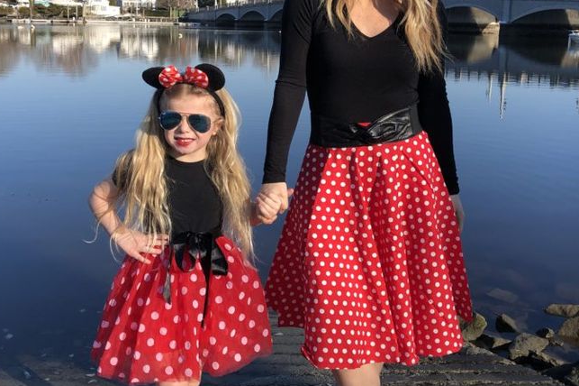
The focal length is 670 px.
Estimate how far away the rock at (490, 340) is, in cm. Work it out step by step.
Opposite edges: (476, 339), (508, 345)
Physical span ≈ 27.5 cm
Span in the image = √((508 − 476)² + (345 − 339)²) = 33 px
Depth = focal length × physical span / span in the image = 670 × 27.5 / 33 = 558.3 cm
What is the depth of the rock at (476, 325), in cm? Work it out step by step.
Opposite edges: (484, 317), (464, 340)
Physical span ≈ 26.3 cm
Span in the image = √((484 − 464)² + (340 − 317)²) = 30 px
Depth = focal length × physical span / span in the image = 670 × 26.3 / 30 = 587.4 cm
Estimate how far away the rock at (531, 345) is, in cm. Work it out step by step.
Opposite edges: (508, 355), (549, 341)
Physical span ≈ 35.5 cm
Span in the image = √((549 − 508)² + (355 − 341)²) = 43 px
Depth = focal length × physical span / span in the image = 670 × 35.5 / 43 = 553.1 cm
